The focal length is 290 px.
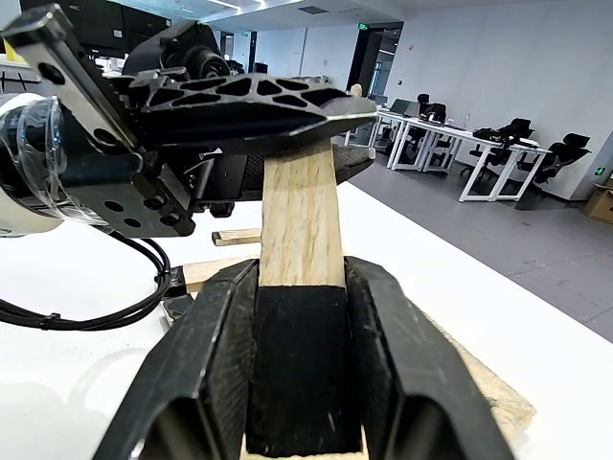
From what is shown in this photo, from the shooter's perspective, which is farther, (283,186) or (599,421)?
(599,421)

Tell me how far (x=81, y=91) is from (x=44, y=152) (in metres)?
0.059

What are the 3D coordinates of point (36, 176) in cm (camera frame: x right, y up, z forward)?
(-11.0, 3.0, 12.0)

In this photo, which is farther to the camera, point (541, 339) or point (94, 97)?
point (541, 339)

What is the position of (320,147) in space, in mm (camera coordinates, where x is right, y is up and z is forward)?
(6, 35, 100)

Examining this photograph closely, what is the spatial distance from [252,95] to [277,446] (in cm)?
9.8

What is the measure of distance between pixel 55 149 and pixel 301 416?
132mm

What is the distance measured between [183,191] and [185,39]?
74mm

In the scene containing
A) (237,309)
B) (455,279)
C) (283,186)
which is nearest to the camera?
(237,309)

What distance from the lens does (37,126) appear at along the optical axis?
0.115 m

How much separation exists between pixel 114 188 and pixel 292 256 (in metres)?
0.063

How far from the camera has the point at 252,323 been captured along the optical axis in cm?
8.0

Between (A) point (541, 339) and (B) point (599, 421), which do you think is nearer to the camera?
(B) point (599, 421)

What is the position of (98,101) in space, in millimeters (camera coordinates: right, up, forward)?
(-57, 42, 82)

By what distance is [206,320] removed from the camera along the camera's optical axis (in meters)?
0.061

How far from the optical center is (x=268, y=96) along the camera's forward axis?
92mm

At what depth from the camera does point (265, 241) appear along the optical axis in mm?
92

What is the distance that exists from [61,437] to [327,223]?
216 millimetres

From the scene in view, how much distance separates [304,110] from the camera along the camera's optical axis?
93 mm

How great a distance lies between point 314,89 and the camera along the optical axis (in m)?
0.099

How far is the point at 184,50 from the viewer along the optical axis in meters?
0.137

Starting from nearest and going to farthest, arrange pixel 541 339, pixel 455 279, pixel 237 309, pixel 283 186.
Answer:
pixel 237 309, pixel 283 186, pixel 541 339, pixel 455 279

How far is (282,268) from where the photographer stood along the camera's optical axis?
8.8 centimetres
